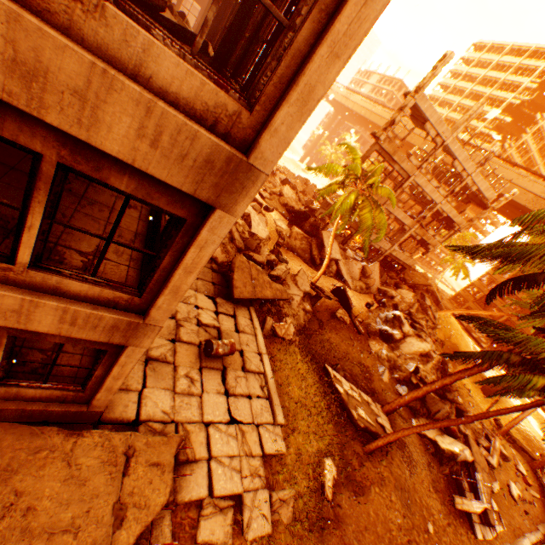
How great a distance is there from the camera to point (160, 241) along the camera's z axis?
541 cm

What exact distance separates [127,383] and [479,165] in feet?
96.5

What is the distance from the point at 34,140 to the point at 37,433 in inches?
203

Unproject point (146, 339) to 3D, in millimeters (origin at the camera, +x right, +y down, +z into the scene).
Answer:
(-2144, 1134, 4621)

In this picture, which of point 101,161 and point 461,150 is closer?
point 101,161

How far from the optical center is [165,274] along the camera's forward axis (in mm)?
3971

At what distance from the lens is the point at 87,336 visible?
14.0ft

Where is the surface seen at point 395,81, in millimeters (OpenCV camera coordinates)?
(34206, -53143, 75750)

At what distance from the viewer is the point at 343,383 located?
13.3m

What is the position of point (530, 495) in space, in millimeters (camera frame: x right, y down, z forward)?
(16361, 14096, 17250)

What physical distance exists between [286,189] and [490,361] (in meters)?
23.1

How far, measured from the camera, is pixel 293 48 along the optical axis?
100 inches

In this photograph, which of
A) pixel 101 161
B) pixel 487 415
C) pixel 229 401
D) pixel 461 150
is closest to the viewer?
pixel 101 161

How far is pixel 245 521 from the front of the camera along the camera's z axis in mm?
6469

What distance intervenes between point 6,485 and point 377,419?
1263 centimetres

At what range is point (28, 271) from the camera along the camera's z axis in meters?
3.44

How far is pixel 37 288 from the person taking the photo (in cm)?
363

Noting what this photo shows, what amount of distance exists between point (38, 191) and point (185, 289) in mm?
2014

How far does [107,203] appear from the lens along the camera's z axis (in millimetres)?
5945

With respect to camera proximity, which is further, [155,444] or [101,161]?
[155,444]

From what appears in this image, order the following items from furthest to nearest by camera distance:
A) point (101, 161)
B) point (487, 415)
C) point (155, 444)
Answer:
point (487, 415) > point (155, 444) > point (101, 161)

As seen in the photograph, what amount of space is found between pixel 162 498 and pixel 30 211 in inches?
221

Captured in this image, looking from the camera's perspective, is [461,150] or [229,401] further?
[461,150]
